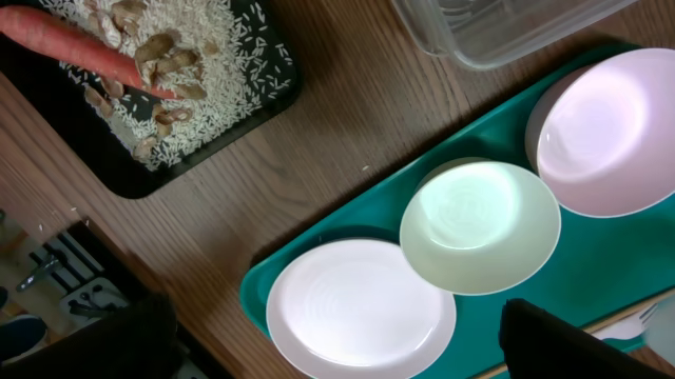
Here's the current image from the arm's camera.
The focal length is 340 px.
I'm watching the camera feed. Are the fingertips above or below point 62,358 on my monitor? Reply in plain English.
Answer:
The fingertips appear above point 62,358 in the picture.
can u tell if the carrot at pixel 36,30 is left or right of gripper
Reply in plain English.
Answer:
It's left for the carrot at pixel 36,30.
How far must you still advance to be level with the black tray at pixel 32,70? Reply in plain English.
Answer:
21.5 centimetres.
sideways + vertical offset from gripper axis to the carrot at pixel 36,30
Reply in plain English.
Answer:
It's 22.0 centimetres left and 6.9 centimetres up in the gripper's frame.
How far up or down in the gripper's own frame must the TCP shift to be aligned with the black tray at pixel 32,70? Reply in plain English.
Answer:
Go 4.0 centimetres up.
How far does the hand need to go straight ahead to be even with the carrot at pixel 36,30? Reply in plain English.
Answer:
20.2 centimetres from the fingertips.
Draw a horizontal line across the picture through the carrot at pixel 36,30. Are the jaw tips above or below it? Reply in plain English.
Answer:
In the picture, the jaw tips are below the carrot at pixel 36,30.
